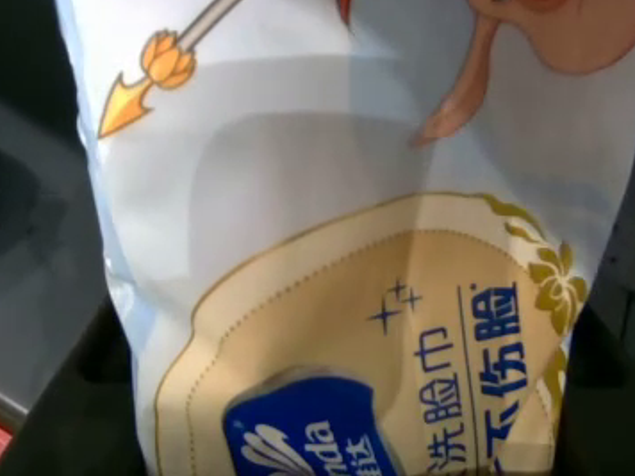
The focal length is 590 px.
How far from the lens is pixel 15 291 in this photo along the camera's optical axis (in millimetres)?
288

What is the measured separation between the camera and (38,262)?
0.975 ft

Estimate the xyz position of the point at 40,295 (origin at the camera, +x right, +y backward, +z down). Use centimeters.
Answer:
(-14.3, -29.2, 2.9)

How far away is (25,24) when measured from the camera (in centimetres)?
33.7

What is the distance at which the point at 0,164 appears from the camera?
0.307m

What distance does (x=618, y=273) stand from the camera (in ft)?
1.475

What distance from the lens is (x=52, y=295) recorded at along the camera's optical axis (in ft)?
0.966

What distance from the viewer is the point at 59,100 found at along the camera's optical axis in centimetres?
33.1

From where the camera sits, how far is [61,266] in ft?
0.987

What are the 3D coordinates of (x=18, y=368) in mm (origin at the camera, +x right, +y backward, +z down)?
(-146, -277, 64)

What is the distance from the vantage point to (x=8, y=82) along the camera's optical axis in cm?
32.3
